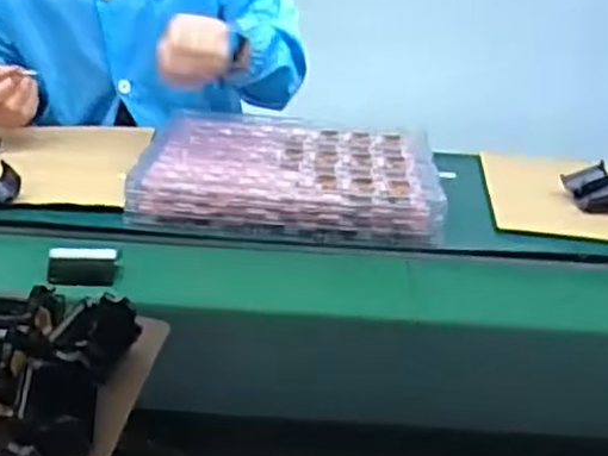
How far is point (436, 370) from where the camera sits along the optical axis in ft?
2.66

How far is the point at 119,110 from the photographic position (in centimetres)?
122.2

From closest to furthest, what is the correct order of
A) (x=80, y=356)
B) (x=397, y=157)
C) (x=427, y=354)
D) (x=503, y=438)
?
(x=80, y=356)
(x=503, y=438)
(x=427, y=354)
(x=397, y=157)

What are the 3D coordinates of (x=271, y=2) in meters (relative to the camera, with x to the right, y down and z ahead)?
(-0.051, -0.346, 1.253)

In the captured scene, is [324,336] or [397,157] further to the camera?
[397,157]

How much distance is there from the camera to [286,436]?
0.77 m

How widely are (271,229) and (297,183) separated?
0.07 m

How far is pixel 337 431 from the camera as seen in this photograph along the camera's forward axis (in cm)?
77.4

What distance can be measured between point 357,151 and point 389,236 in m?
0.20

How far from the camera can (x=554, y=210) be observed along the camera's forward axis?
40.63 inches

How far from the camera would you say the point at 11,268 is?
2.770 ft

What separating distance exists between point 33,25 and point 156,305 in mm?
594

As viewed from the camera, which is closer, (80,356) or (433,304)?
(80,356)

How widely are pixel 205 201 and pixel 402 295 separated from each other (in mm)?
244

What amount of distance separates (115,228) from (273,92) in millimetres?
384

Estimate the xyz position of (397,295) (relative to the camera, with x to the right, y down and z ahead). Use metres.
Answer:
(0.103, 0.075, 0.888)

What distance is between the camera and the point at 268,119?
117.9 cm

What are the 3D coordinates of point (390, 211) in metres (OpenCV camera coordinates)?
(0.097, -0.019, 0.911)

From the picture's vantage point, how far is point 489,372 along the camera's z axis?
798 millimetres

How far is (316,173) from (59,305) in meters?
0.44

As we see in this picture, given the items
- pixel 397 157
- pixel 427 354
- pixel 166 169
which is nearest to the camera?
pixel 427 354

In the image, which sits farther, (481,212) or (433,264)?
(481,212)

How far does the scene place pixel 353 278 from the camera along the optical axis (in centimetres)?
90.0
